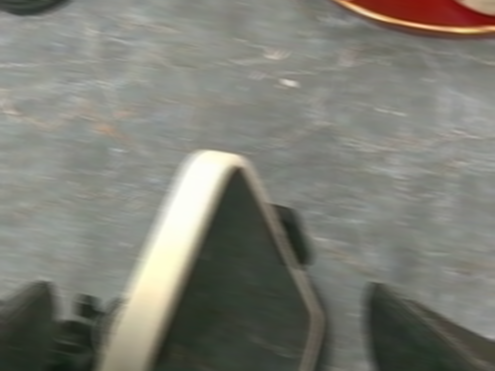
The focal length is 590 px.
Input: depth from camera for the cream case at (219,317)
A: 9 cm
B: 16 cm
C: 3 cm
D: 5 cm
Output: B
